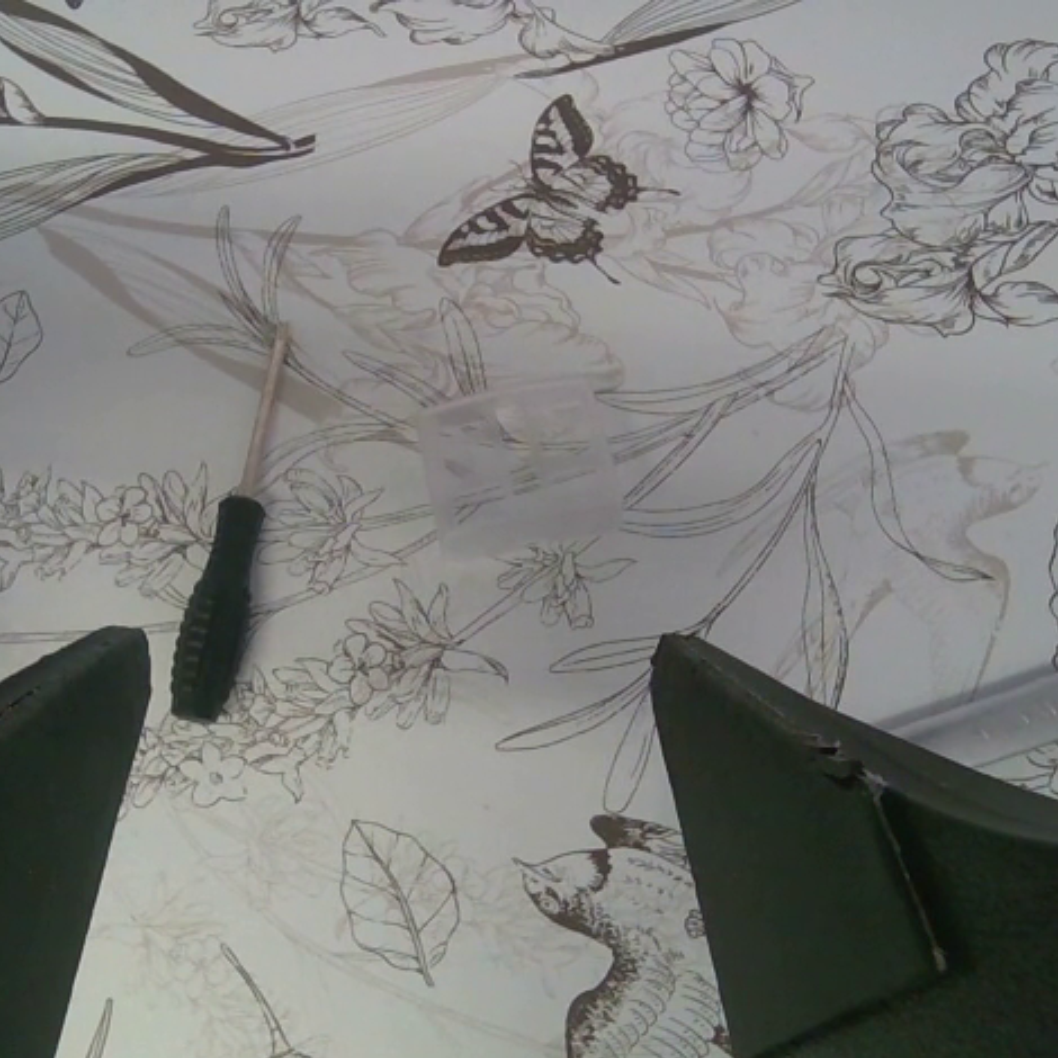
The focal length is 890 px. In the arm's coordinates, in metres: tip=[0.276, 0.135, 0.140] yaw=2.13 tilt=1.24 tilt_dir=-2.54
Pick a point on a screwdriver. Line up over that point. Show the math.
Screwdriver: at (217, 613)
Going straight down, the gripper lands at: (443, 757)
Offset right in the picture ≈ -0.069 m
Offset up in the picture ≈ 0.043 m
Picture right, in the arm's axes = (cos(yaw), sin(yaw)) = (cos(2.13), sin(2.13)) = (-0.531, 0.848)
Picture up, in the arm's axes = (-sin(yaw), cos(yaw)) = (-0.848, -0.531)
Move = offset right × picture right + offset up × picture up = -0.069 × (-0.531, 0.848) + 0.043 × (-0.848, -0.531) = (0.000, -0.081) m
Goal = tip + move = (0.276, 0.135) + (0.000, -0.081) = (0.276, 0.054) m
Length of the move = √(0.000² + (-0.081)²) = 0.081 m
Already lined up (within 0.02 m)? 0.081 ≥ 0.02, so no
